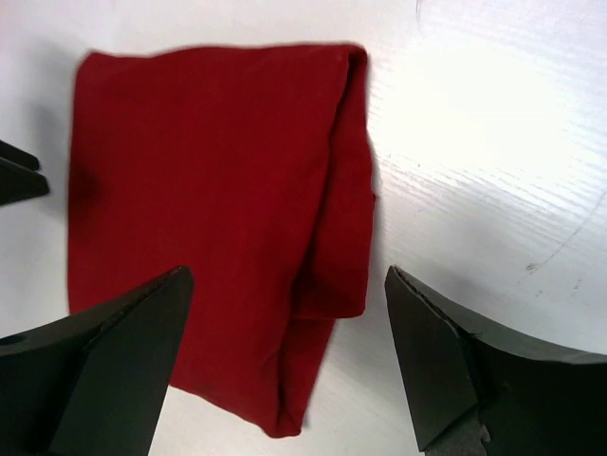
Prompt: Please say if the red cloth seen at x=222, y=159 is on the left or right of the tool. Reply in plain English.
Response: Left, that's it.

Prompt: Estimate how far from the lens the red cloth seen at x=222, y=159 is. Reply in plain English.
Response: 0.254 metres, roughly.

